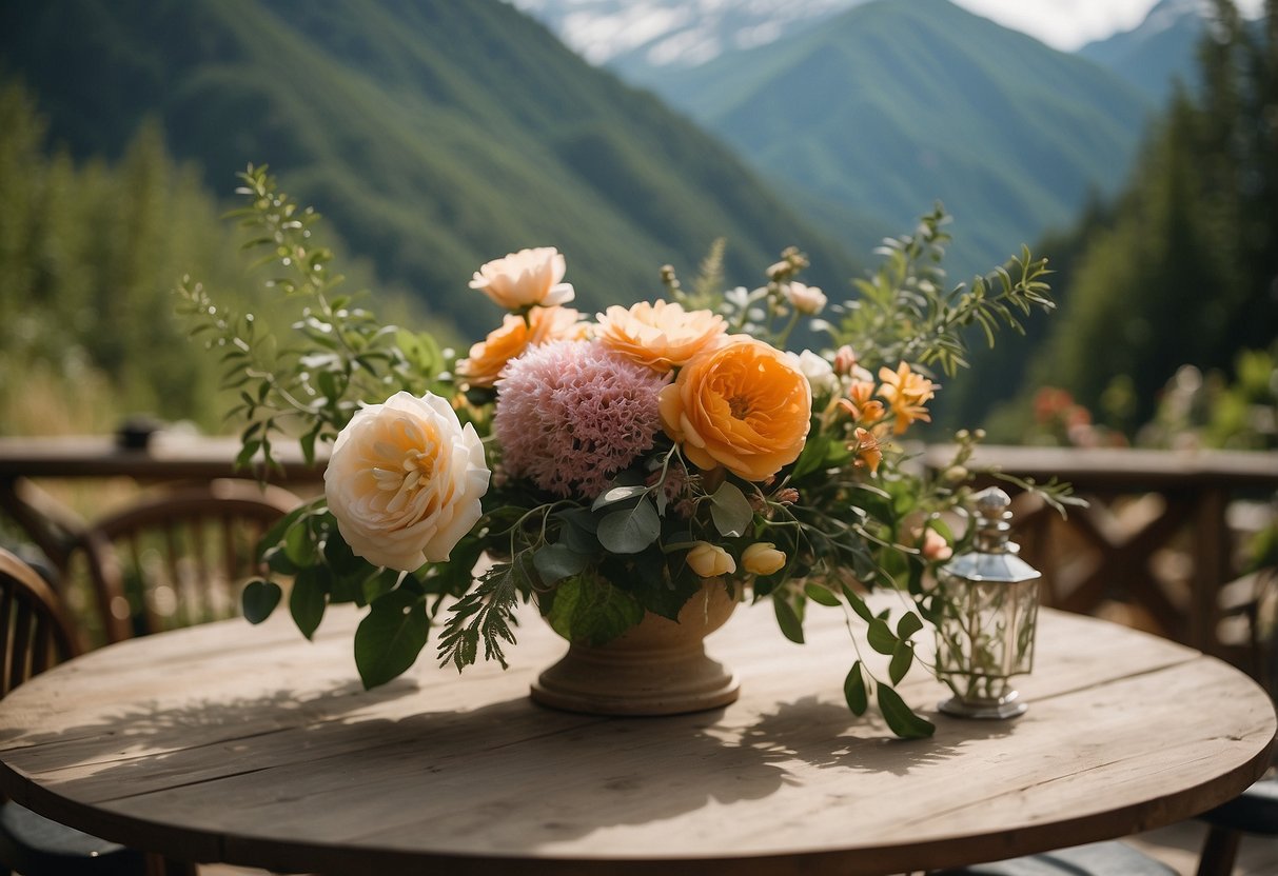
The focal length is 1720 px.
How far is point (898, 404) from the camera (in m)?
1.25
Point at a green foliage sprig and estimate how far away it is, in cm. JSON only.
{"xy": [319, 329], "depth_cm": 127.8}
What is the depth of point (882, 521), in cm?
125.5
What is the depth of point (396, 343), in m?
1.31
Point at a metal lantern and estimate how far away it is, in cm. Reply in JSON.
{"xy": [985, 617], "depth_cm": 124.9}
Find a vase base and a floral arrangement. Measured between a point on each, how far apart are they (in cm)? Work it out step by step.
Vase base: pixel (635, 684), depth ≈ 123.0 cm
Floral arrangement: pixel (608, 449), depth ≈ 113.5 cm
Difference across the image ≈ 17.1 cm
Depth difference = 123.0 − 113.5 = 9.5 cm
Total distance = √(difference across the image² + depth difference²) = √(17.1² + 9.5²) = 19.6 cm
